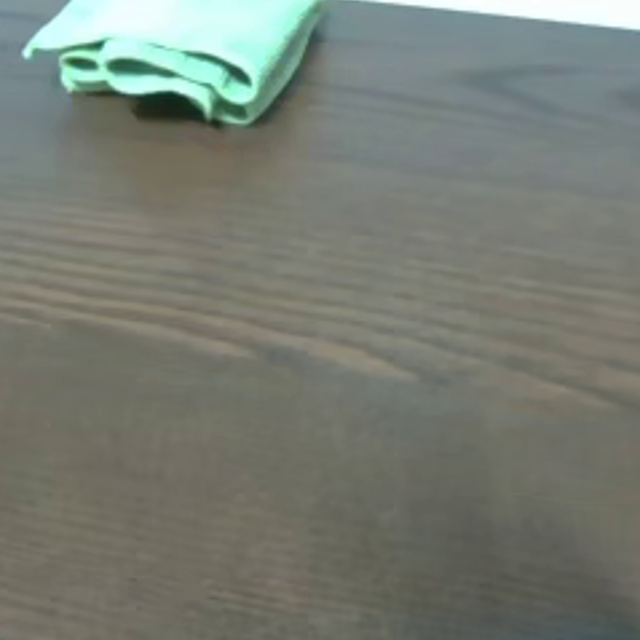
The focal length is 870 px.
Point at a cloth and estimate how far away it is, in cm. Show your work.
Location: (194, 36)
Endpoints: (63, 11), (299, 60)
Size in pixels = √((299 − 63)² + (60 − 11)²) = 241 px
True size ≈ 12.8 cm
Distance = focal length × true size / size in pixels = 870 × 12.8 / 241 = 46.2 cm
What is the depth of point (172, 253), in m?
0.37
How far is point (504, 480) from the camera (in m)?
0.29
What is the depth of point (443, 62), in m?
0.52
